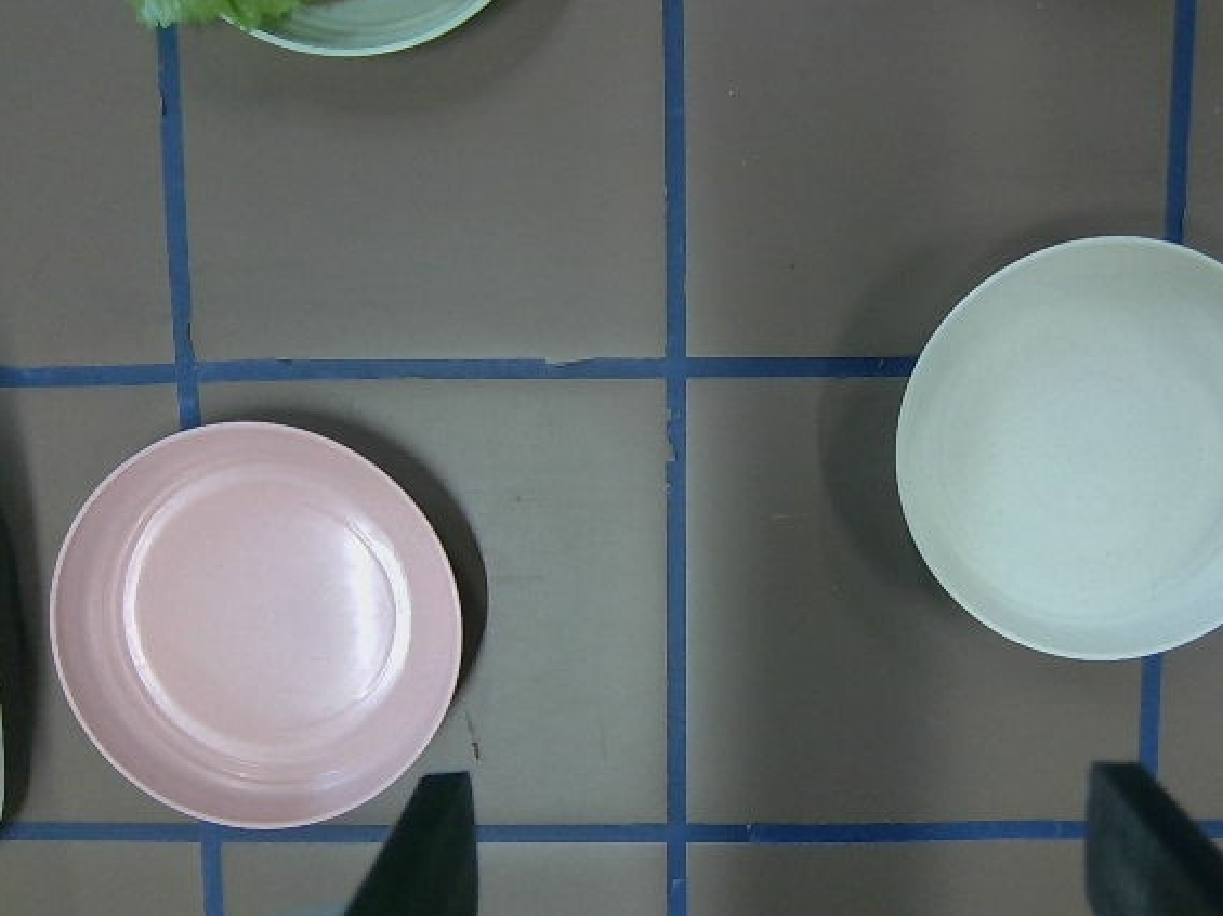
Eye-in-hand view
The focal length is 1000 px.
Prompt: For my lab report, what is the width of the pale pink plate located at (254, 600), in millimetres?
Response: That'd be about 200mm.

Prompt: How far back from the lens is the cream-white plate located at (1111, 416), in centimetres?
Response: Close to 49.4cm.

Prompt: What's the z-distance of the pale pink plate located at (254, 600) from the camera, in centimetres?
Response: About 51.0cm from the camera.

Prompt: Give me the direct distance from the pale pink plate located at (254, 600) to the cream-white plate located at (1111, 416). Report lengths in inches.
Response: About 17.3in apart.

